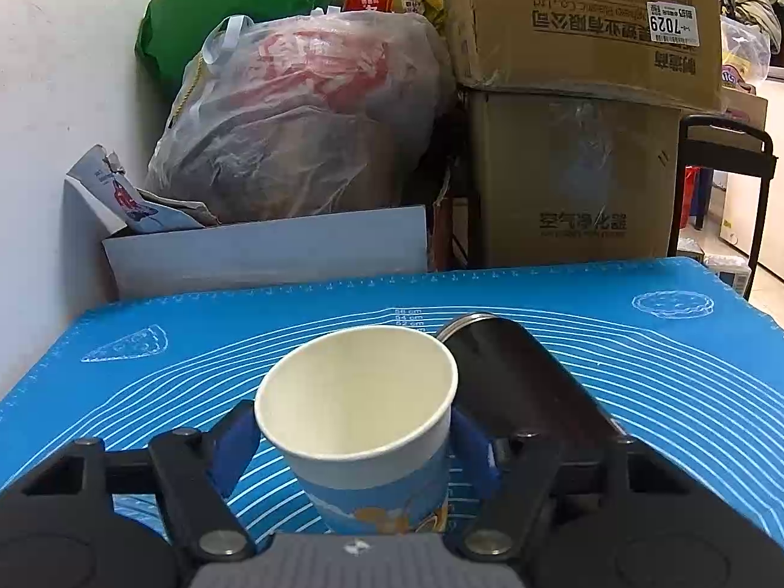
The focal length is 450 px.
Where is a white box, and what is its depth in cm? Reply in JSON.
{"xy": [320, 248], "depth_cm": 42.3}
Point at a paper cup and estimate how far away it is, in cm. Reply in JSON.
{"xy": [354, 406], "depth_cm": 17.2}
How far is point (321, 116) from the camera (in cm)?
43.7
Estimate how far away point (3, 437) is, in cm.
25.2
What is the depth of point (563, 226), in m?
0.463
